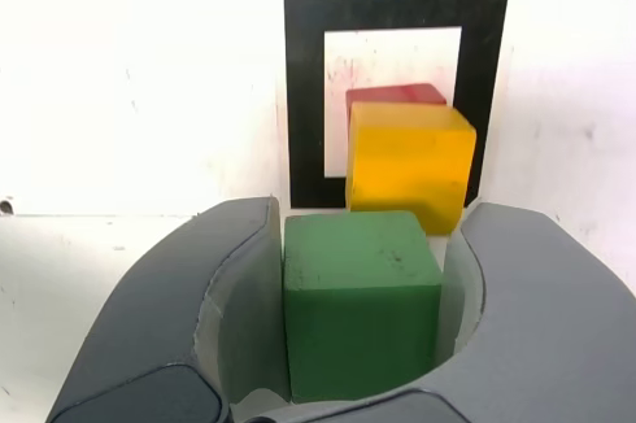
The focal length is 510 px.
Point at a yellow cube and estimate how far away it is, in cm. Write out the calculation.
Pixel: (412, 151)
Edge pixels: (348, 163), (468, 172)
Apparent size = √((468 − 348)² + (172 − 163)²) = 120 px
Real size ≈ 3.9 cm
Distance = focal length × real size / apparent size = 510 × 3.9 / 120 = 16.6 cm
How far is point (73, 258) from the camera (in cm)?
30.2
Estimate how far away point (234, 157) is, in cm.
26.4
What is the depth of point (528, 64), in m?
0.231
